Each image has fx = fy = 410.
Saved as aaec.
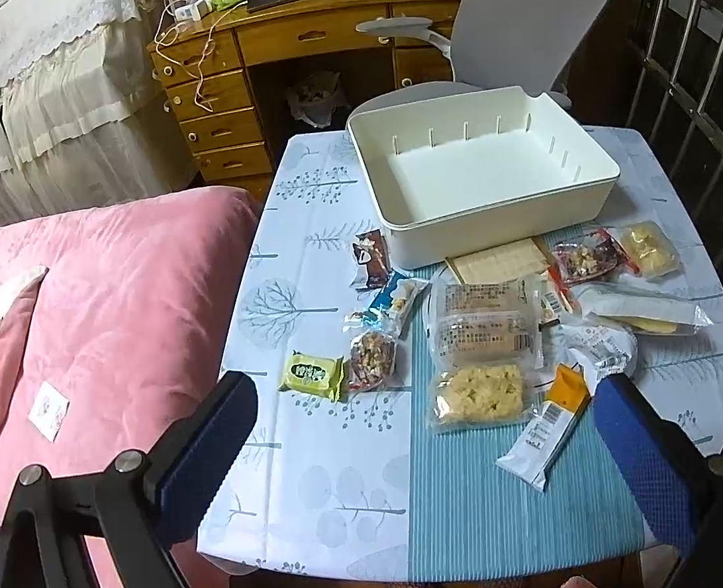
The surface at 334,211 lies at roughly 0.582 m from the camera.
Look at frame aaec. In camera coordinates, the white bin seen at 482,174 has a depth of 0.578 m.
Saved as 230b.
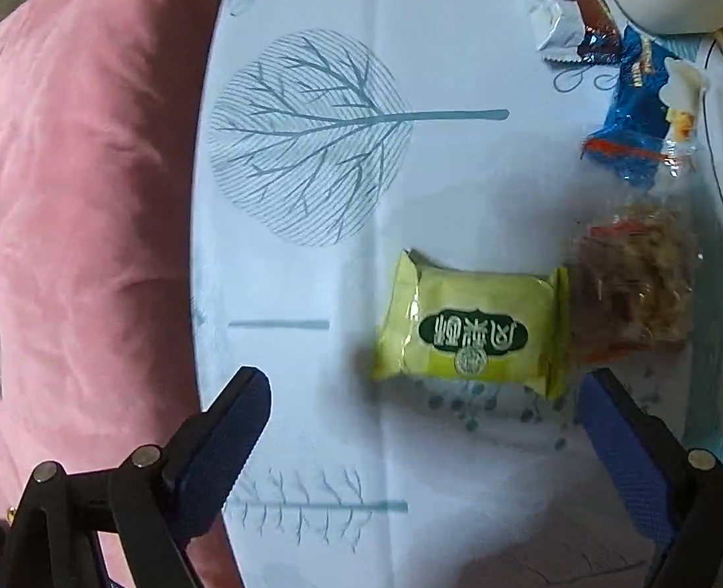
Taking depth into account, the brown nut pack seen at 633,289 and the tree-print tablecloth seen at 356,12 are 0.168 m apart.
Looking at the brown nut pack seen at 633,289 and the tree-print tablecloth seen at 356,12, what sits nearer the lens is the brown nut pack.
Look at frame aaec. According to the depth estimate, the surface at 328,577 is 0.324 m from the camera.
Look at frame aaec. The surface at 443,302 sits 0.424 m from the camera.
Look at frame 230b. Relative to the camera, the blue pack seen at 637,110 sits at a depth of 0.125 m.
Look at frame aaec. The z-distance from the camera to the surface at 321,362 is 0.436 m.
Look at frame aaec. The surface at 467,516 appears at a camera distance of 0.338 m.
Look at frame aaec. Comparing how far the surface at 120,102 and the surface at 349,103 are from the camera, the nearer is the surface at 120,102.
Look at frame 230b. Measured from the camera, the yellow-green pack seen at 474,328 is 0.138 m away.
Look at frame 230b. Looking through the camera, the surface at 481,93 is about 0.150 m away.
